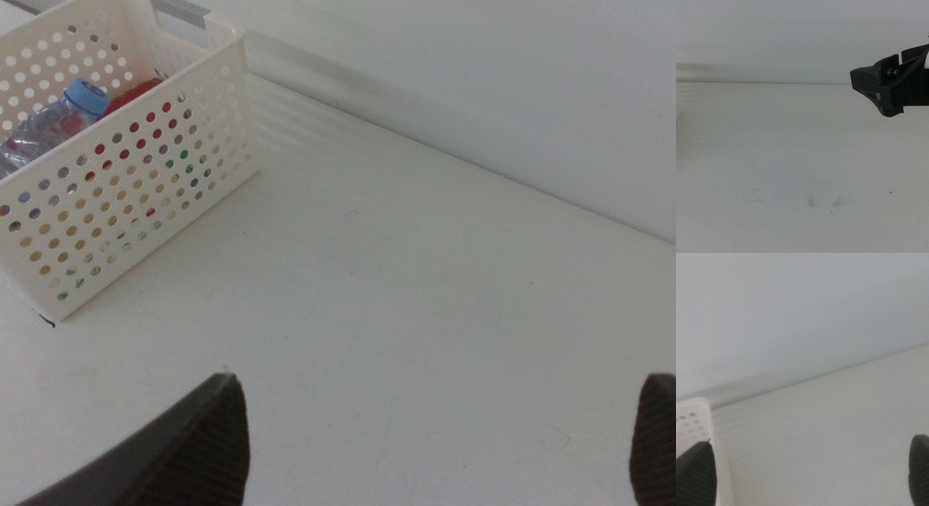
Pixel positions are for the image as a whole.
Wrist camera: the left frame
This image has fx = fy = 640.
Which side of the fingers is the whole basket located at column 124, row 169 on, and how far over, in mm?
225 millimeters to the left
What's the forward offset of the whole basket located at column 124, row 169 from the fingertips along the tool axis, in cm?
38.3 centimeters
